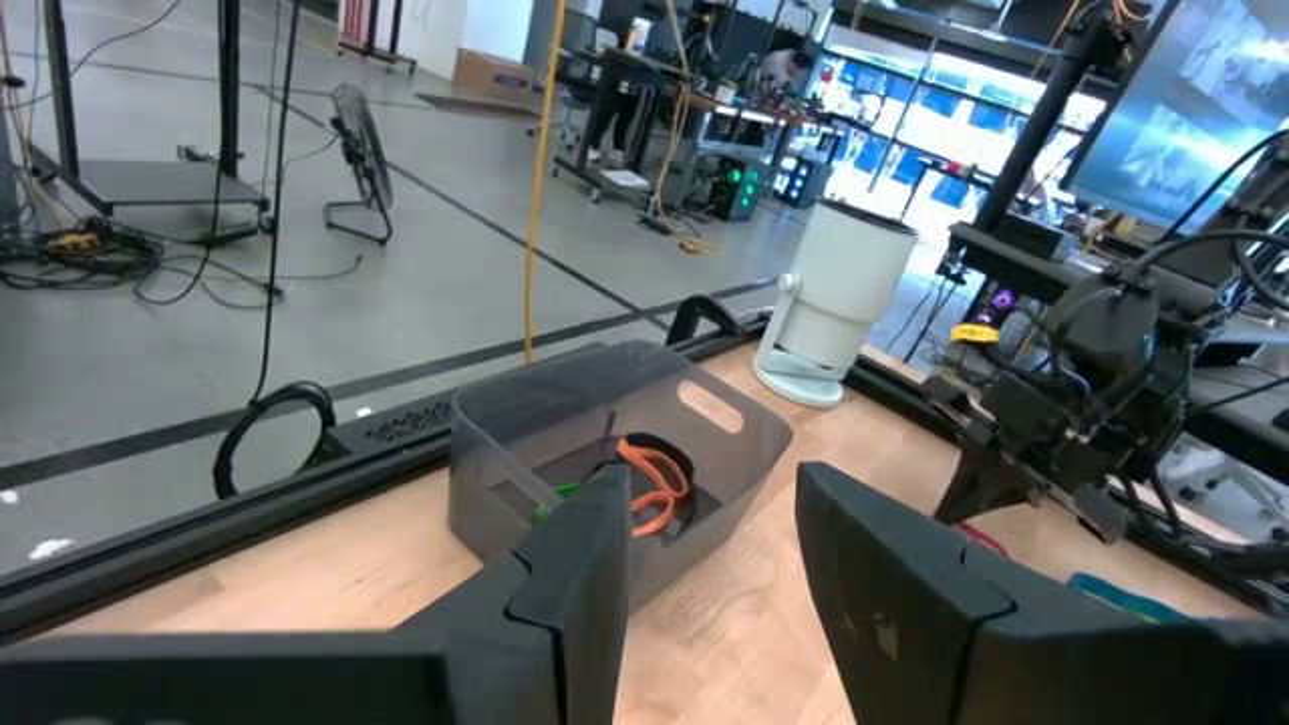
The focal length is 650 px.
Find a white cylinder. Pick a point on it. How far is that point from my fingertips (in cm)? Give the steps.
Where the fingertips would meet: at (710, 483), depth ≈ 11.0 cm
White cylinder: at (856, 244), depth ≈ 59.7 cm
Forward = object depth - fingertip depth = 59.7 - 11.0 = 48.7 cm
Right of the fingertips ≈ 18.0 cm
Down from the fingertips ≈ -13.3 cm
Distance = sqrt(forward^2 + right^2 + down^2) = sqrt(48.7^2 + 18.0^2 + (-13.3)^2) = 53.6 cm
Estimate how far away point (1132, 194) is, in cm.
112.5
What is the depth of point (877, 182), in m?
5.072
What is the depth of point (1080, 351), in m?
0.465
